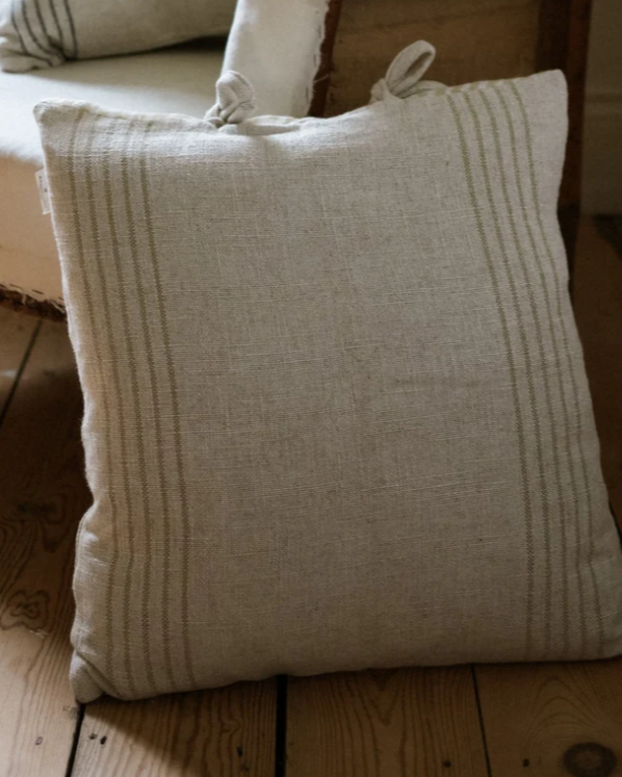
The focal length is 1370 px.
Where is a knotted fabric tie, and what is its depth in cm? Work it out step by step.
Pixel: (405, 72)
Edges: (374, 102), (431, 44)
Apparent size = √((431 - 374)² + (102 - 44)²) = 81 px
Actual size ≈ 6.5 cm
Distance from the camera = focal length · actual size / apparent size = 1370 · 6.5 / 81 = 109.9 cm
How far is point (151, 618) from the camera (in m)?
1.04
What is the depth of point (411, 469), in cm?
102.8
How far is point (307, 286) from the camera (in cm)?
102.4
